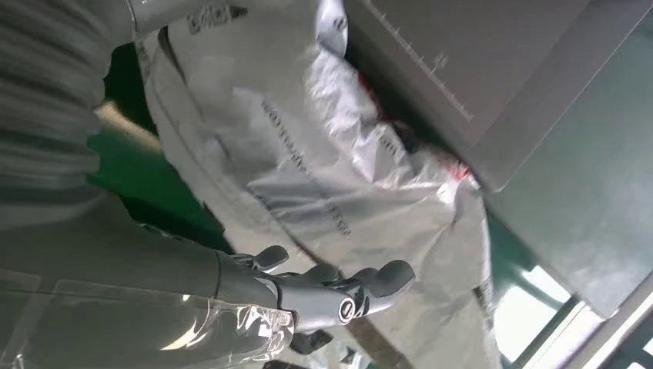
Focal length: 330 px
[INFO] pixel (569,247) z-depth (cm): 29.2
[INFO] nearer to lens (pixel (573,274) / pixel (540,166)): pixel (540,166)
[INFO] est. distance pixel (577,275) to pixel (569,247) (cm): 4.1
